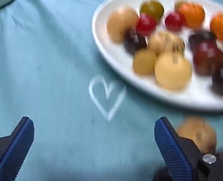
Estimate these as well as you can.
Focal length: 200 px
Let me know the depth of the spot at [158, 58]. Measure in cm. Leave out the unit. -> 19.1
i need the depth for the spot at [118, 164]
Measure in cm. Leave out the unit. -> 16.3
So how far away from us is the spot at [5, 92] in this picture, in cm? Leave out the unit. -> 20.6
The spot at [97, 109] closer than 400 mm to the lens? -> Yes.
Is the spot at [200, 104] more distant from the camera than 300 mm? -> No.
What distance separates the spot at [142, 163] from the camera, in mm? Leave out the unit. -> 163
